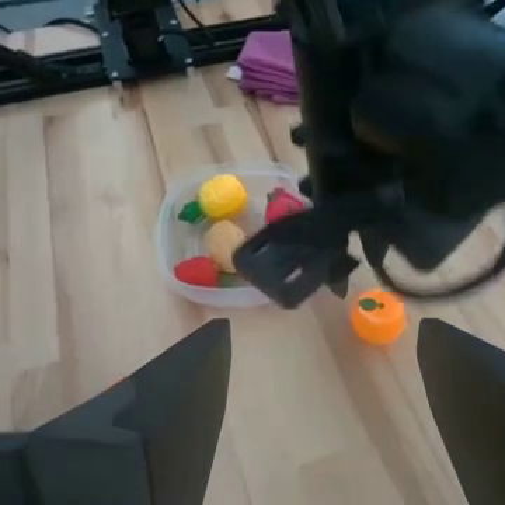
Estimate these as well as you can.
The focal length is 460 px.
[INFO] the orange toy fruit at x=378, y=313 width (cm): 5.2
